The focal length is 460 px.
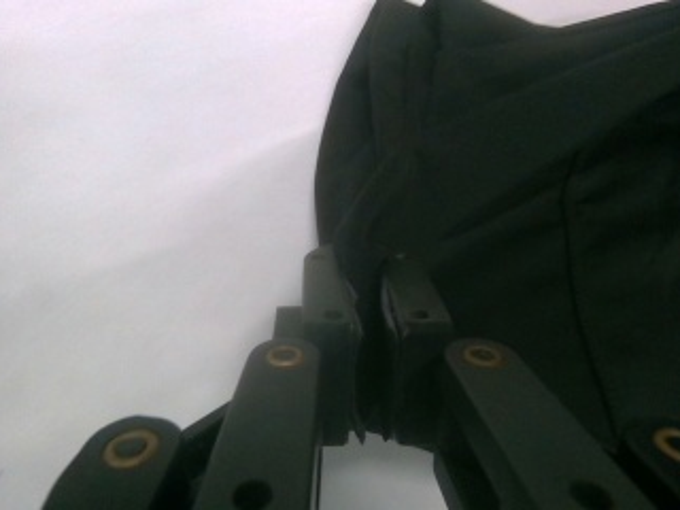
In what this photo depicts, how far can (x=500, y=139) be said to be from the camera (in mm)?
150

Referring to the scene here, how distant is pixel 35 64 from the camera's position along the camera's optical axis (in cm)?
12.2

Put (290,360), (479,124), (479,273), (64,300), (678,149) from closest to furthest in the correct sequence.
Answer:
(290,360) → (64,300) → (479,273) → (479,124) → (678,149)

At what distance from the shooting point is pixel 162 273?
11.7 centimetres

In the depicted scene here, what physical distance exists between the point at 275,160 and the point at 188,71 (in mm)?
38

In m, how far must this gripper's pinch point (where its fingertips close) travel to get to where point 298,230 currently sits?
0.025

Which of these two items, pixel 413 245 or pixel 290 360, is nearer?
pixel 290 360

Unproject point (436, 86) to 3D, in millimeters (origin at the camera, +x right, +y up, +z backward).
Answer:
(31, 55, -151)

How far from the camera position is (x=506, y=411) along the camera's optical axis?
6.2 centimetres

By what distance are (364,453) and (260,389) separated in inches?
2.46

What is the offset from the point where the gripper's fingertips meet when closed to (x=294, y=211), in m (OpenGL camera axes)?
(-0.016, 0.020, -0.015)

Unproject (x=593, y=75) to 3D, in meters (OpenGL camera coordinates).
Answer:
(0.094, 0.067, -0.175)

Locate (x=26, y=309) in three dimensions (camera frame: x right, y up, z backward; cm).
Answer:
(-7.5, -1.3, -10.5)

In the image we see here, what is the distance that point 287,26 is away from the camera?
150 millimetres

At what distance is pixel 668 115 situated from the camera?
0.594 feet

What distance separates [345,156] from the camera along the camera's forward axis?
12.7 cm

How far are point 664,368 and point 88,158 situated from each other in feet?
0.567

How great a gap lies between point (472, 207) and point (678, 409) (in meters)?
0.079

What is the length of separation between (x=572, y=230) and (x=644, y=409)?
54 millimetres

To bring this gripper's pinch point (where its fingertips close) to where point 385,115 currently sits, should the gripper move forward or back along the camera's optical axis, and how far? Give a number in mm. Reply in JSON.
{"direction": "forward", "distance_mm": 24}

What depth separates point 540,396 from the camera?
6.5 centimetres

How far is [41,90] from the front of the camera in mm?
121

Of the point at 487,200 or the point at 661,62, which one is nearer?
the point at 487,200

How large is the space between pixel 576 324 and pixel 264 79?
0.118 m

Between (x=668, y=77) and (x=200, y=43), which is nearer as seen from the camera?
(x=200, y=43)

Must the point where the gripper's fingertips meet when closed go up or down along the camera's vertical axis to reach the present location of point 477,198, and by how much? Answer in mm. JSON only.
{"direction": "up", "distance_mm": 24}

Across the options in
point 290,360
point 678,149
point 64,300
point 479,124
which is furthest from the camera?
point 678,149
